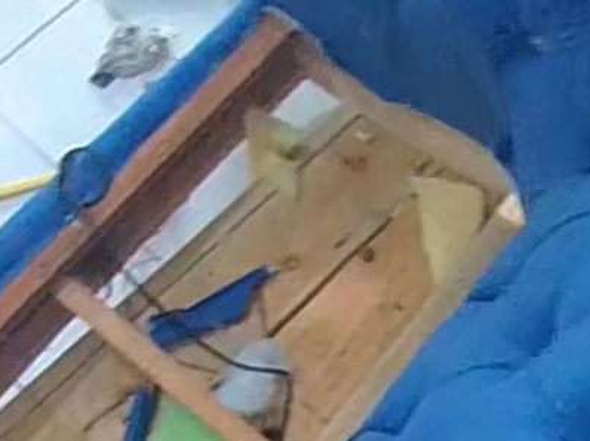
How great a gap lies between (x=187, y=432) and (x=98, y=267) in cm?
23.7

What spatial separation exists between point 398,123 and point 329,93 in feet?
0.345

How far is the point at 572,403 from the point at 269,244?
745mm

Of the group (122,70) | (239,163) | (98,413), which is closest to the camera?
(98,413)

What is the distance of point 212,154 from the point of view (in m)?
1.264

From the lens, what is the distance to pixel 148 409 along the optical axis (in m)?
1.152

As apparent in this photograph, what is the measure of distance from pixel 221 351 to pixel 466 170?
0.420m

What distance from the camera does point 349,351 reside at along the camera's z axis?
3.889 ft

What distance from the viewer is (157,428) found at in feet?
3.736

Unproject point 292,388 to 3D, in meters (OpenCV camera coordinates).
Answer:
(-0.003, 0.211, 1.159)

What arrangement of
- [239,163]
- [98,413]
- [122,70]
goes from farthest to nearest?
[122,70] → [239,163] → [98,413]

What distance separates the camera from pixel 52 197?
113.2 cm

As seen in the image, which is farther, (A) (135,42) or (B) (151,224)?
(A) (135,42)

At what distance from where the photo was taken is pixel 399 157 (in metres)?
1.293

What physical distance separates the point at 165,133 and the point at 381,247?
330 mm

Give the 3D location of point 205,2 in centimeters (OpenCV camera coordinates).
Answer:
(-16.0, -39.1, 162.6)

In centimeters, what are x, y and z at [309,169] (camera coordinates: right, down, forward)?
(2.0, -7.2, 129.8)

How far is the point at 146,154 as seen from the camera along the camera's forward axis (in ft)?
3.922

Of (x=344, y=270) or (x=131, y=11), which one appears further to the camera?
(x=131, y=11)

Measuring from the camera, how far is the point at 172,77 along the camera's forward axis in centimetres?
122.5

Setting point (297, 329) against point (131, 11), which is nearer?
point (297, 329)

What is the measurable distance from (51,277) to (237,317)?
0.807 feet

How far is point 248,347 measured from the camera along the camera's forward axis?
1.184m
